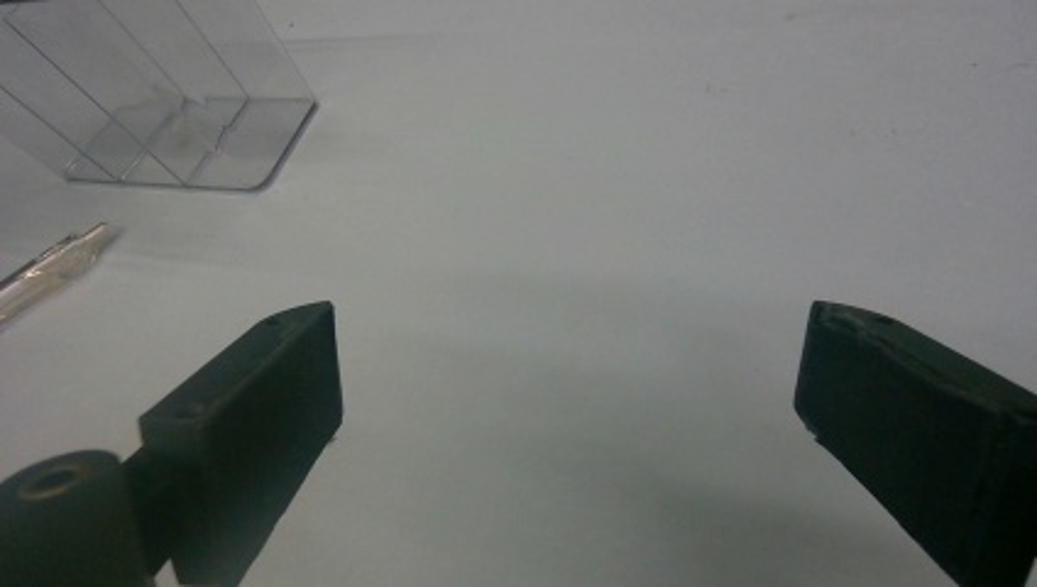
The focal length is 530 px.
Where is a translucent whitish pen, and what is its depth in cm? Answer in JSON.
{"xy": [67, 260], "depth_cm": 22.3}
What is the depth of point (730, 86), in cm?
20.0
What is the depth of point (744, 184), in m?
0.175
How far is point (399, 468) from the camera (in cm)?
14.8
